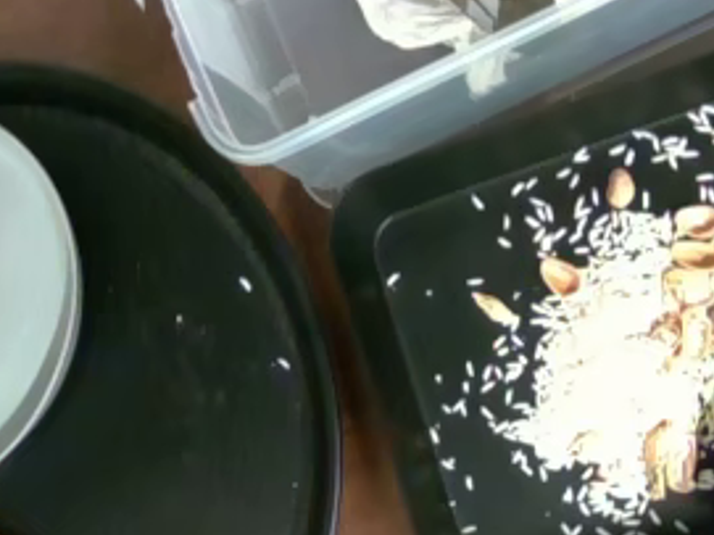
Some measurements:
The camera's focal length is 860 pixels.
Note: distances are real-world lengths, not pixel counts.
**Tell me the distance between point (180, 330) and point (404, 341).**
10.2 cm

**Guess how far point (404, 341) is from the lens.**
36.1 cm

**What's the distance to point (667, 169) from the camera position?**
34.5 cm

